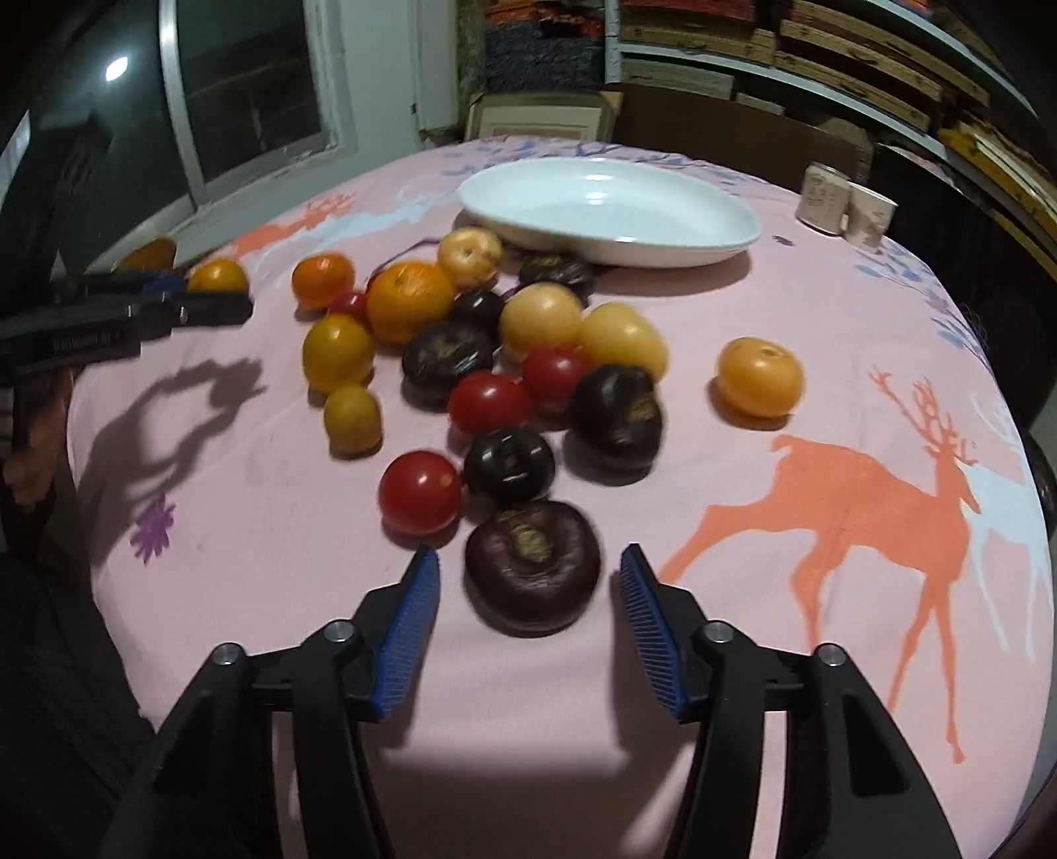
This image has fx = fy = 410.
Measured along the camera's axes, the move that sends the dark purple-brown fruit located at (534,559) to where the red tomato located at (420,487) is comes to 3.6 centimeters to the left, 1.9 centimeters up and 1.1 centimeters forward.
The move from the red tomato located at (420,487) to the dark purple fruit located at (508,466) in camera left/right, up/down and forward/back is 2.8 centimeters to the right, 0.7 centimeters up and 0.5 centimeters forward.
